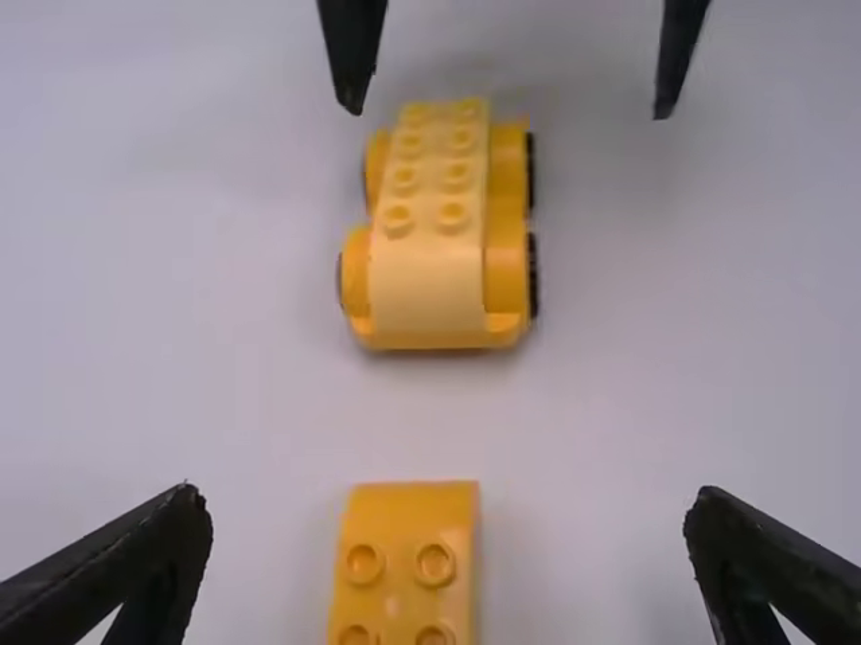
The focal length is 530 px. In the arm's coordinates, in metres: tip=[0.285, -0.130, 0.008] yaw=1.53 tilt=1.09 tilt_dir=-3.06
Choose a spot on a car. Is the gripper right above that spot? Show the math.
Car: pixel (432, 243)
Where the gripper would land: (472, 550)
Gap right in the picture ≈ -0.005 m
Gap up in the picture ≈ 0.075 m
Picture right, in the arm's axes = (cos(yaw), sin(yaw)) = (cos(1.53), sin(1.53)) = (0.041, 0.999)
Picture up, in the arm's axes = (-sin(yaw), cos(yaw)) = (-0.999, 0.041)
Move = gap right * picture right + gap up * picture up = -0.005 * (0.041, 0.999) + 0.075 * (-0.999, 0.041) = (-0.075, -0.002) m
Target = tip + move = (0.285, -0.130) + (-0.075, -0.002) = (0.210, -0.132) m
Distance to move = sqrt((-0.075)^2 + (-0.002)^2) = 0.075 m
Lined up (within 0.02 m)? 0.075 >= 0.02, so no
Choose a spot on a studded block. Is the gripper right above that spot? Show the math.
Studded block: pixel (404, 565)
Where the gripper would land: (472, 550)
Gap right in the picture ≈ -0.015 m
Gap up in the picture ≈ -0.003 m
Picture right, in the arm's axes = (cos(yaw), sin(yaw)) = (cos(1.53), sin(1.53)) = (0.041, 0.999)
Picture up, in the arm's axes = (-sin(yaw), cos(yaw)) = (-0.999, 0.041)
Move = gap right * picture right + gap up * picture up = -0.015 * (0.041, 0.999) + (-0.003) * (-0.999, 0.041) = (0.002, -0.015) m
Target = tip + move = (0.285, -0.130) + (0.002, -0.015) = (0.287, -0.145) m
Distance to move = sqrt(0.002^2 + (-0.015)^2) = 0.015 m
Lined up (within 0.02 m)? 0.015 < 0.02, so yes
